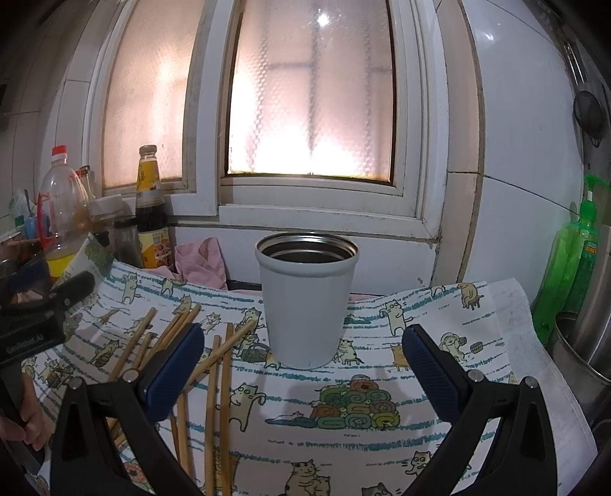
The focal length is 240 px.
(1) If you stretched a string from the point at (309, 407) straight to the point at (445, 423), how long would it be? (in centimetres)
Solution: 11.8 cm.
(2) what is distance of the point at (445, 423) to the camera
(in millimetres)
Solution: 130 mm.
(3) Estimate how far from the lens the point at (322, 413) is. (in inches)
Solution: 6.1 in.
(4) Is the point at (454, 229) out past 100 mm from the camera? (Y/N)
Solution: Y.
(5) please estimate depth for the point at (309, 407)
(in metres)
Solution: 0.162 m.
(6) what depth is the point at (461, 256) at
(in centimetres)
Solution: 23.7 cm.
